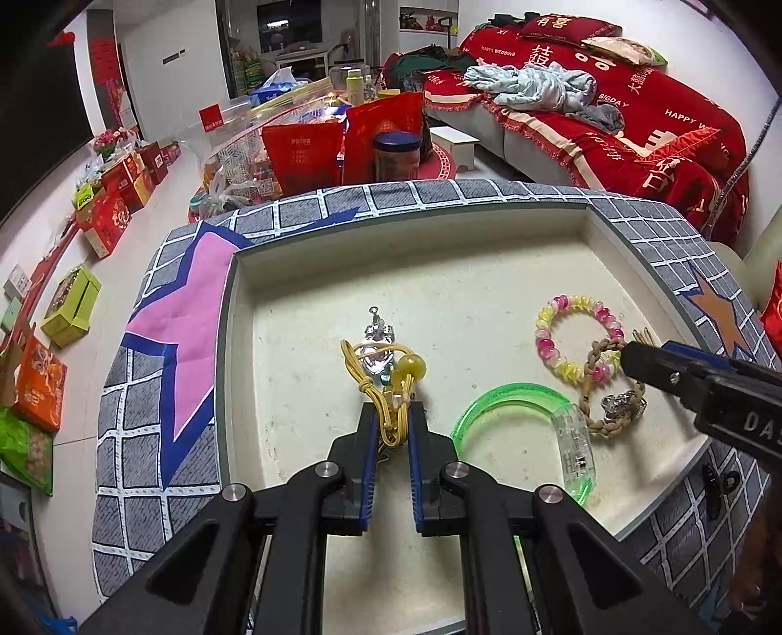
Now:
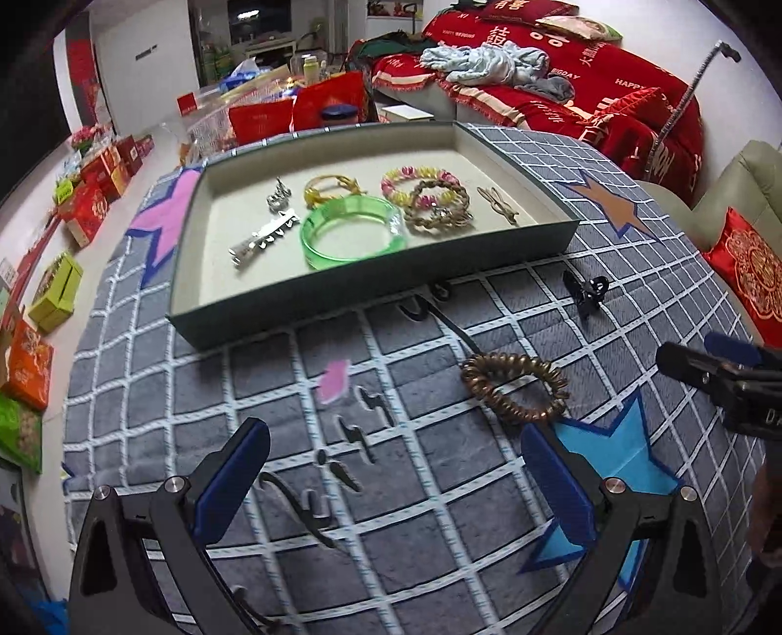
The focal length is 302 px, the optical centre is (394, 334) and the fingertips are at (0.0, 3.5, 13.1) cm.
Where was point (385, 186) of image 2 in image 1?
[545, 344]
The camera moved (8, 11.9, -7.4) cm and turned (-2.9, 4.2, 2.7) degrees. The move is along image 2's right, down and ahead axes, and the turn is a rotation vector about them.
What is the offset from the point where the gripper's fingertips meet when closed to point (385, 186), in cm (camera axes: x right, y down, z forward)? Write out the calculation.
Same point in image 1: (545, 344)
Lens distortion: too large to triangulate
Depth by eye ≈ 23.3 cm
Right of the camera ≈ -0.7 cm
Down from the camera ≈ -12.5 cm
From the fingertips = (right, down, depth) − fingertips = (-0.7, -12.5, 23.3) − (0.0, 3.5, 13.1) = (-0.7, -16.0, 10.2) cm
Is that point where the fingertips would close? no
